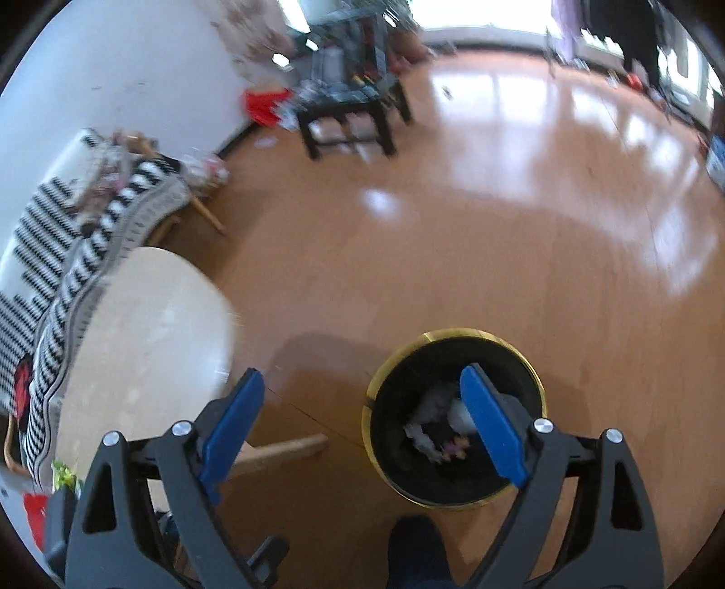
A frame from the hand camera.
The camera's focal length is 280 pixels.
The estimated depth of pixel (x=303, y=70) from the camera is 166.2 centimeters.
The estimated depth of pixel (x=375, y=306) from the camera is 73.3 centimeters.
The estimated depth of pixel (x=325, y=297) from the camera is 79.4 centimeters.
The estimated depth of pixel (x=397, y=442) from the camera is 46.9 centimeters.
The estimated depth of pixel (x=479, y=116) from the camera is 106.1 centimeters.
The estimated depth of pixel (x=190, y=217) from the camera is 136.5 centimeters.
